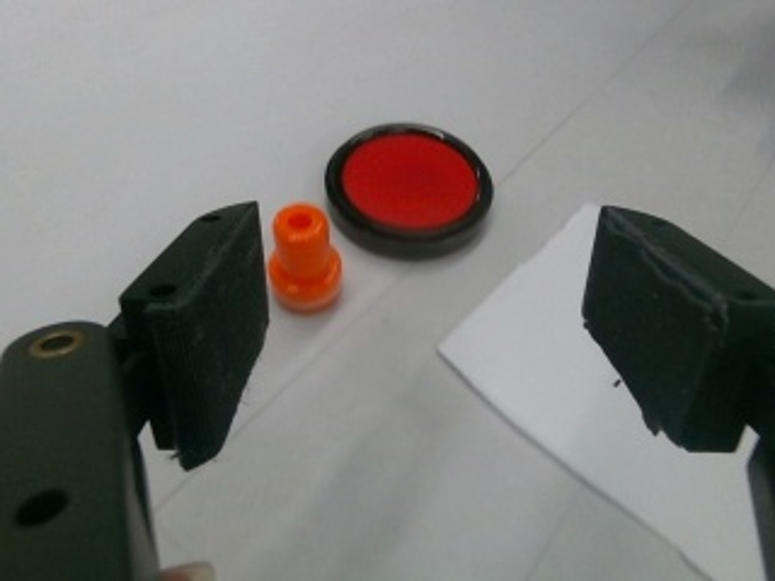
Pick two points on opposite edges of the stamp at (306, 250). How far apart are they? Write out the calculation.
Actual size ≈ 3.7 cm
Edge pixels: (306, 204), (306, 311)
Apparent size = 311 - 204 = 107 px
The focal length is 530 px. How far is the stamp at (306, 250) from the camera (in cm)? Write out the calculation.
Depth = focal length · actual size / apparent size = 530 · 3.7 / 107 = 18.3 cm
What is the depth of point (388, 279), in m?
0.200
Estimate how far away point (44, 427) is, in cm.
5.8
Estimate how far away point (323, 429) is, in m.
0.164
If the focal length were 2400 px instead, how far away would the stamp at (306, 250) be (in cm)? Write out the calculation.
Depth = focal length · actual size / apparent size = 2400 · 3.7 / 107 = 83.0 cm
